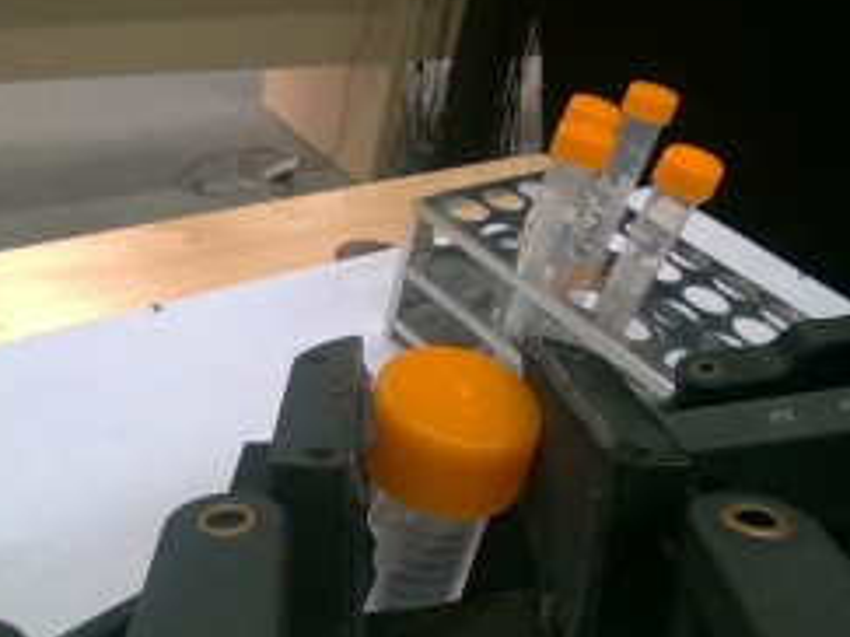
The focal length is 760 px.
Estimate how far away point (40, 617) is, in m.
0.233
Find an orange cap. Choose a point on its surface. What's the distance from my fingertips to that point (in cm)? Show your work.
Where the fingertips would meet: at (430, 405), depth ~ 11.2 cm
Orange cap: at (452, 404), depth ~ 9.1 cm
Forward = object depth - fingertip depth = 9.1 - 11.2 = -2.1 cm
Right of the fingertips ~ 0.1 cm
Down from the fingertips ~ 0.0 cm
Distance = sqrt(forward**2 + right**2 + down**2) = sqrt((-2.1)**2 + 0.1**2 + 0.0**2) = 2.1 cm
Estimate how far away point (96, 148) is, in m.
1.911
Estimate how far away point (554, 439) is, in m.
0.090
